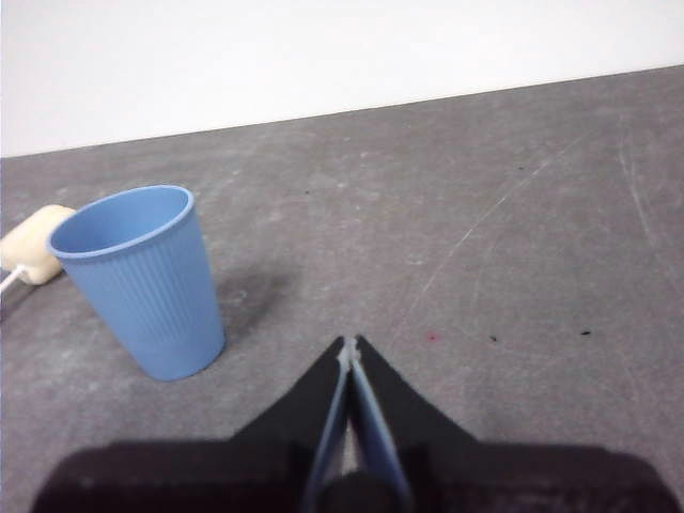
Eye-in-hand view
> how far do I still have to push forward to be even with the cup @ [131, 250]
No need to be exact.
Looks like 0.12 meters.
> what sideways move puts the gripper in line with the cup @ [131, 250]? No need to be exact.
Estimate: 0.11 meters left.
